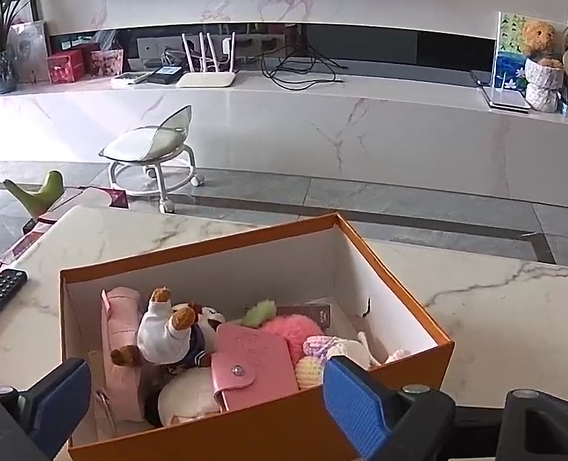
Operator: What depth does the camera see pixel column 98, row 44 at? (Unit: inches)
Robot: 74.6
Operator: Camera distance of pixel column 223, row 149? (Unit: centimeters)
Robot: 175.2
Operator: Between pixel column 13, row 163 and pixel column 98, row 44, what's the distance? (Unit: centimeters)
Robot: 64.1
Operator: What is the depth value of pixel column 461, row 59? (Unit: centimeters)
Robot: 170.2
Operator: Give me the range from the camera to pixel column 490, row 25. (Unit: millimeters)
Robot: 1573
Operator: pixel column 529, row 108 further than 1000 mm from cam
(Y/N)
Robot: Y
